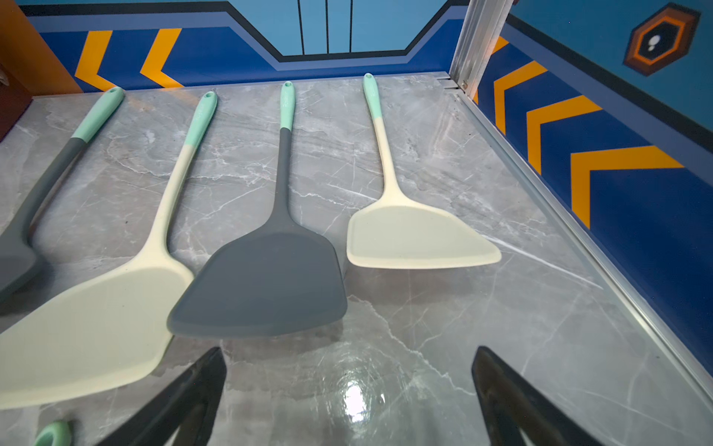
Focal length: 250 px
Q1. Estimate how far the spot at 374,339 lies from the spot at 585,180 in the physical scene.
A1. 285 mm

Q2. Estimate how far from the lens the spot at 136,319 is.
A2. 142 mm

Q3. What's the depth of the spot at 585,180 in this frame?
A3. 270 mm

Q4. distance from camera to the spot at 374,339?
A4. 164 mm

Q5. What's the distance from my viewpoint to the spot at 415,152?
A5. 279 mm

